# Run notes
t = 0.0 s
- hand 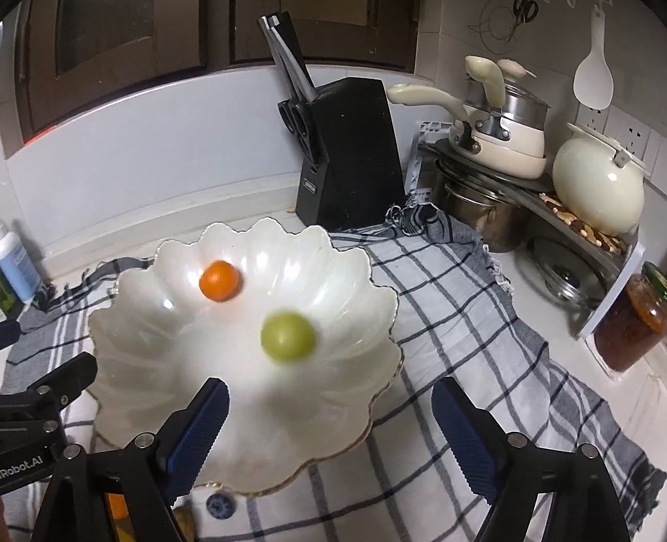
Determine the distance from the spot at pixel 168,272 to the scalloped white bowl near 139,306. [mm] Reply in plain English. Just about 53 mm.
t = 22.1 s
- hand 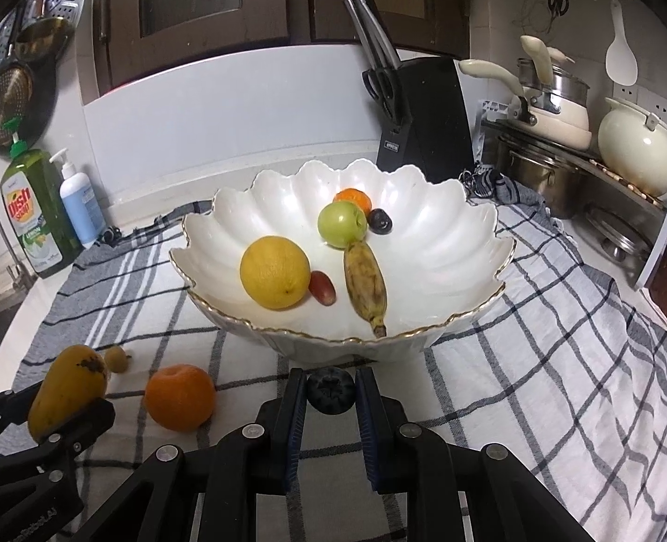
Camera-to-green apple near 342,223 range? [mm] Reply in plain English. Depth: 273 mm.
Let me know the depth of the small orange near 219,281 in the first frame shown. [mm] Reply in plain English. The camera is 291 mm from the small orange near 219,281 in the first frame shown.
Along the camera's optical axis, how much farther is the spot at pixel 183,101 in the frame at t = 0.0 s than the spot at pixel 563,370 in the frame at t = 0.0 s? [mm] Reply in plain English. Roughly 90 mm.
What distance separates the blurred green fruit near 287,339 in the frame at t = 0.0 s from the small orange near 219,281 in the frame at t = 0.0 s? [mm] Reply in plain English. Close to 104 mm.
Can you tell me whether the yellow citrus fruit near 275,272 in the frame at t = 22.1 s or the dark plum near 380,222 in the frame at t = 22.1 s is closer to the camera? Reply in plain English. The yellow citrus fruit is nearer.
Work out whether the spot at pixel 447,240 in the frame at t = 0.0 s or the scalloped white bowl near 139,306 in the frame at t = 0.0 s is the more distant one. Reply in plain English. The spot at pixel 447,240 in the frame at t = 0.0 s is more distant.
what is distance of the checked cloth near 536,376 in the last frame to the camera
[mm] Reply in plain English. The depth is 172 mm.
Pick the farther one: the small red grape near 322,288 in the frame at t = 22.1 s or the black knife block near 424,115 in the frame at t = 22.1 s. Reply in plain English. The black knife block.
